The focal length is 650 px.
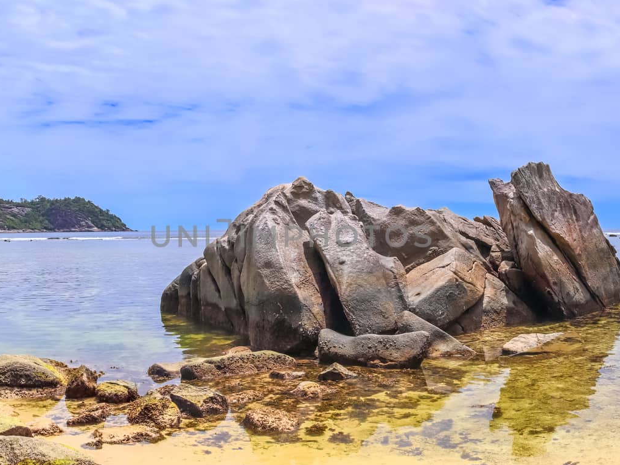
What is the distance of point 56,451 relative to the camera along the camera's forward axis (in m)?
5.70

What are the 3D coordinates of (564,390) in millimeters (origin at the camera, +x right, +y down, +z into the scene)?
(3561, 2209, 9196)

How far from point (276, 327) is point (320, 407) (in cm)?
389

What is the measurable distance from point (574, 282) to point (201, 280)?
31.5 feet

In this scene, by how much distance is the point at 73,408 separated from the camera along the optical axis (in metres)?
8.42

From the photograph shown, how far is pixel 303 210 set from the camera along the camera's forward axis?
16457 mm

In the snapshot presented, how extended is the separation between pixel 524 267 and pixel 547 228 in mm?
1186

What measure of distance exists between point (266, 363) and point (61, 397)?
3.30 m

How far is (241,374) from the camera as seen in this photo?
34.2 feet

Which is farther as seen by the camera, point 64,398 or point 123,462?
point 64,398

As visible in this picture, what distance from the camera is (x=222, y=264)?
1520 cm

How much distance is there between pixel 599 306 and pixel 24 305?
16.9 metres

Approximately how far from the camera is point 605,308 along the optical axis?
17972mm

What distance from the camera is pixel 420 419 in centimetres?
782

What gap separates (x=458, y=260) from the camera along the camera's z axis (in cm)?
1535

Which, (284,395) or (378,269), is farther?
(378,269)

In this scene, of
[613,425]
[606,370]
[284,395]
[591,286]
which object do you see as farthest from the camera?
[591,286]

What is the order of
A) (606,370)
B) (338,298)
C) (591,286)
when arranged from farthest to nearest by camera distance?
(591,286), (338,298), (606,370)

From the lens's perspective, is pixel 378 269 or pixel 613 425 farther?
pixel 378 269

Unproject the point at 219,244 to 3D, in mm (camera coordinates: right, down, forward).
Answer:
(-2128, 283, 15267)

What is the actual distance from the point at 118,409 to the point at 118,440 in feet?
4.43

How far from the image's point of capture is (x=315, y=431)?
7.30 meters

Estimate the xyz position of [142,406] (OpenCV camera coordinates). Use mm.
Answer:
(-2006, 2091, 7718)
